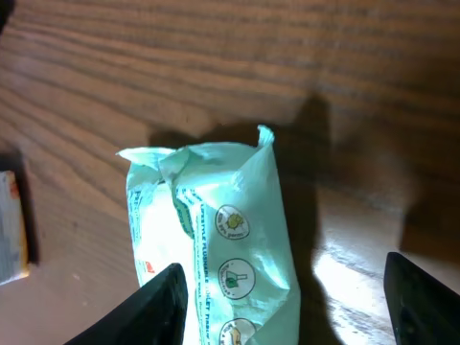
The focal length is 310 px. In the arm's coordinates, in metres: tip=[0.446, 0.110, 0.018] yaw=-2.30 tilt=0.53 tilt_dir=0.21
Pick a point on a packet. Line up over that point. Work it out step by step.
Packet: at (208, 221)
Going straight down, the gripper lands at: (283, 278)
Error right in the image ≈ -0.020 m
Error up in the image ≈ 0.020 m
Image right, in the arm's axes = (cos(yaw), sin(yaw)) = (cos(-2.30), sin(-2.30)) = (-0.666, -0.746)
Image up, in the arm's axes = (-sin(yaw), cos(yaw)) = (0.746, -0.666)
Move = error right × image right + error up × image up = -0.020 × (-0.666, -0.746) + 0.020 × (0.746, -0.666) = (0.028, 0.002) m
Goal = tip + move = (0.446, 0.110) + (0.028, 0.002) = (0.474, 0.112) m
Distance to move = √(0.028² + 0.002²) = 0.028 m
Lined up before moving (within 0.02 m)? 0.028 ≥ 0.02, so no
